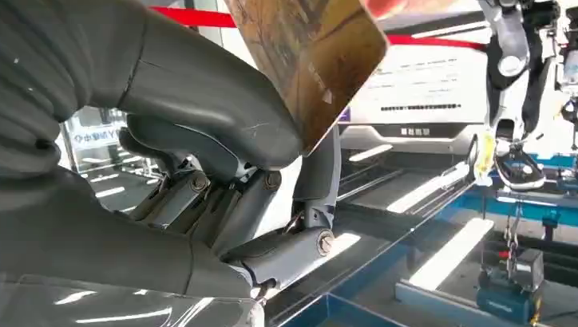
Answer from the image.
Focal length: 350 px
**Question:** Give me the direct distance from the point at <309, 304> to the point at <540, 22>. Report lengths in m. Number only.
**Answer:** 1.95

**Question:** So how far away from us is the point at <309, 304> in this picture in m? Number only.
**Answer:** 2.20

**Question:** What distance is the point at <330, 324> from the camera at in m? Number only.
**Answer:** 2.26

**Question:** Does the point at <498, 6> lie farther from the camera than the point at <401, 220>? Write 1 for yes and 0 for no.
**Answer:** 0

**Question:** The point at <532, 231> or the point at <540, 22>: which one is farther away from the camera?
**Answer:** point at <532, 231>

